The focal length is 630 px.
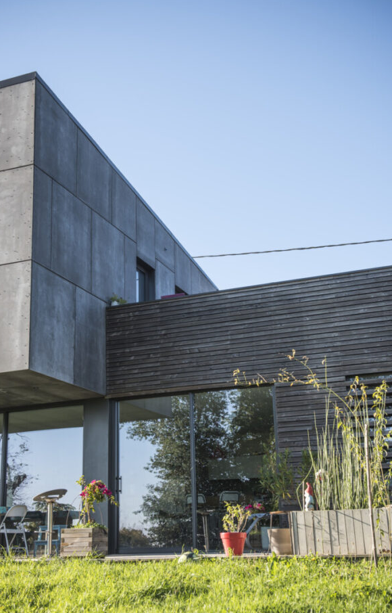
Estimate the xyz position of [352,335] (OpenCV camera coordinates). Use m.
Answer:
(1.88, 0.35, 7.53)

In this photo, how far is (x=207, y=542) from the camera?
7.52m

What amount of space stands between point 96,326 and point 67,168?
2124 millimetres

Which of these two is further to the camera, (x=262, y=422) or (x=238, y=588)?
(x=262, y=422)

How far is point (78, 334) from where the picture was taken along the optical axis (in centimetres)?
801

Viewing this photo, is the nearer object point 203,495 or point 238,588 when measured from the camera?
point 238,588

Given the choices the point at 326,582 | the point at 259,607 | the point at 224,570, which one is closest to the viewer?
the point at 259,607

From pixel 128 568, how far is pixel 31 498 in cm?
406

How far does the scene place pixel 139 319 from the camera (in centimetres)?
859

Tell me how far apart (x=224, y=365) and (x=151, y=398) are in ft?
3.96

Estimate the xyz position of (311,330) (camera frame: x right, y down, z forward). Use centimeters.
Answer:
(143, 30, 771)

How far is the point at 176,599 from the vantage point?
3.59 meters

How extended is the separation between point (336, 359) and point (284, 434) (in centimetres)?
109

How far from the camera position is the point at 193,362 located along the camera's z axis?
321 inches

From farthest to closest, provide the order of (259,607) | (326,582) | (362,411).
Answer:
(362,411), (326,582), (259,607)

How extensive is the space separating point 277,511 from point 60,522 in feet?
10.3

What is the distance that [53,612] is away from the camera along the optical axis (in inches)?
127

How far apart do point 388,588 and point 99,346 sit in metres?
5.61

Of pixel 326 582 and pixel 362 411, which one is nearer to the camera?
pixel 326 582

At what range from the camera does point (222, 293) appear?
8251 mm

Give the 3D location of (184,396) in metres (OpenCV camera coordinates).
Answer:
(-0.15, 1.19, 8.25)

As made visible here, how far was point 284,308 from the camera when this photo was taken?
7.90 metres

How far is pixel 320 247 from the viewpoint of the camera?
10704 mm
